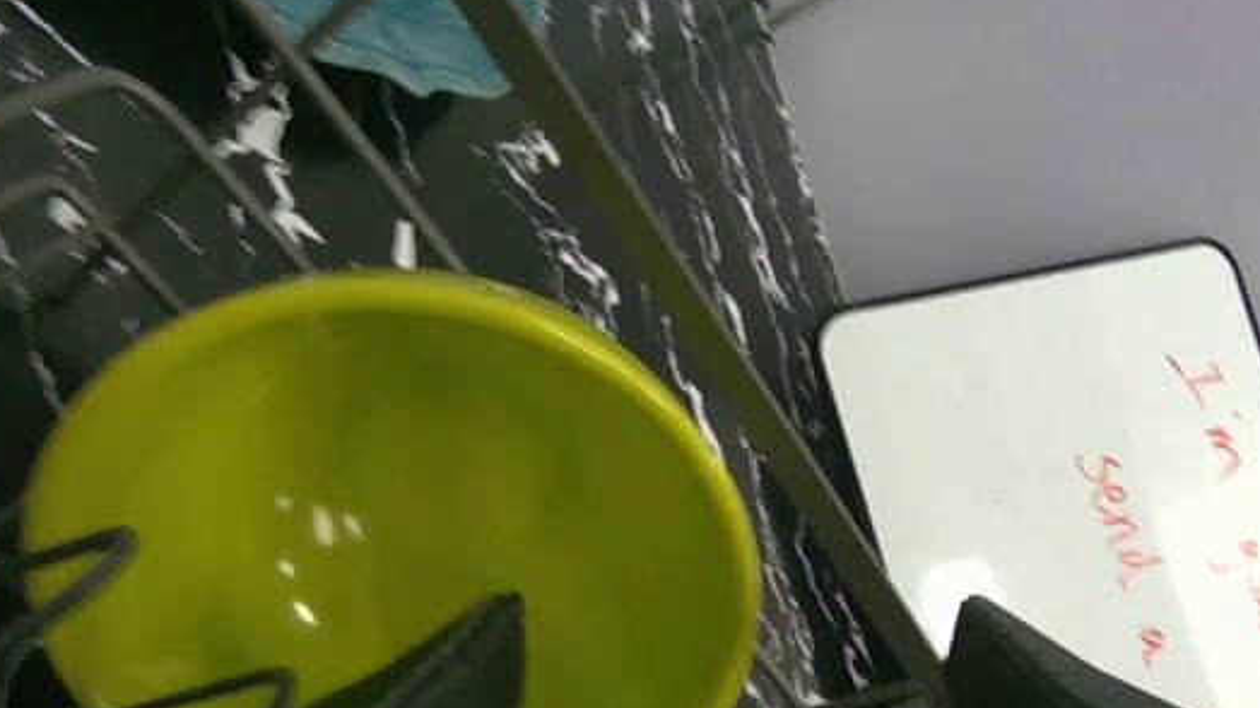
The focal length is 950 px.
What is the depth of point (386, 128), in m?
0.290
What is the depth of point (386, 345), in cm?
14.9
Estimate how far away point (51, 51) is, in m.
0.208
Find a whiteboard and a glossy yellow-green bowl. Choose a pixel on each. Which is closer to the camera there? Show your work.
Whiteboard: pixel (1070, 449), depth: about 50.9 cm
Glossy yellow-green bowl: pixel (348, 456), depth: about 16.4 cm
Compare the depths: 16.4 < 50.9
Closer to the camera: glossy yellow-green bowl
